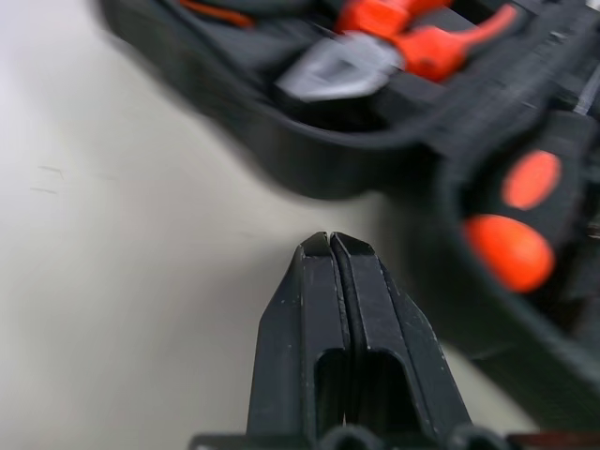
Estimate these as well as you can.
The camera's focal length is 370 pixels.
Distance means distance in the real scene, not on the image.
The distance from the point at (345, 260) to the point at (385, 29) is 92 mm.
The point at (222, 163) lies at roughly 113 mm from the camera.
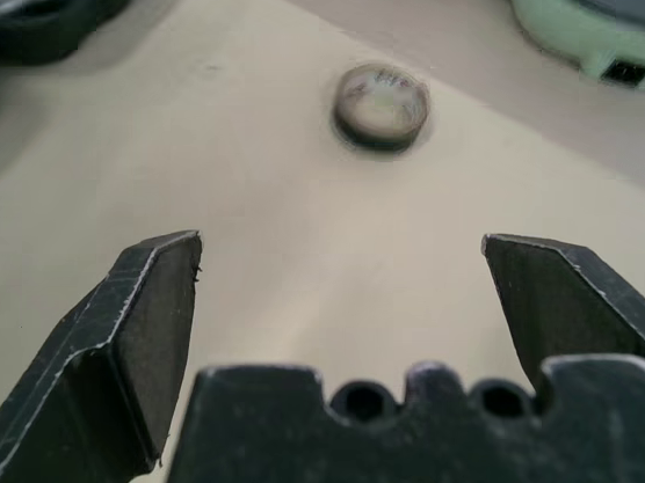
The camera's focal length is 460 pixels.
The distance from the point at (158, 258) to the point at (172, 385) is 21 mm.
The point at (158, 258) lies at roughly 76 mm from the camera.
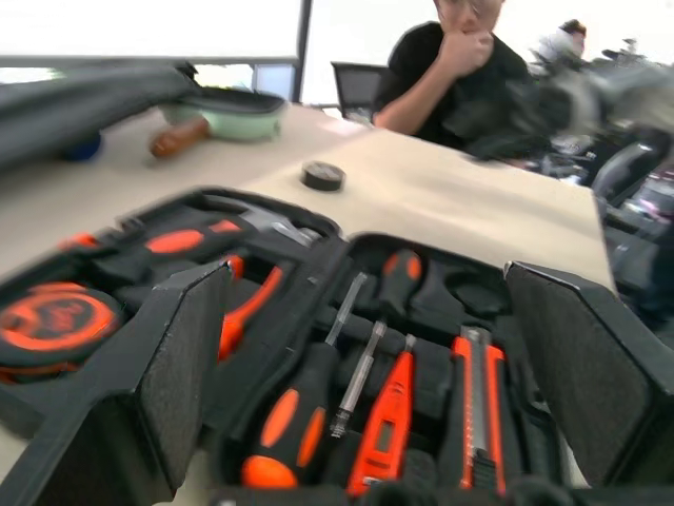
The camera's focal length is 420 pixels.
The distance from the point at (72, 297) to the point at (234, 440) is 121 mm.
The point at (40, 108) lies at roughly 394 mm from the camera.
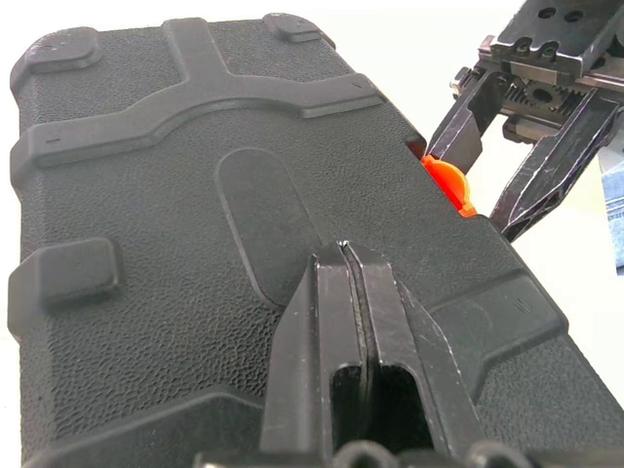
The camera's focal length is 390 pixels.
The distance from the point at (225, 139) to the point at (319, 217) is 44 mm.
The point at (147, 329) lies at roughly 92 mm from the camera.
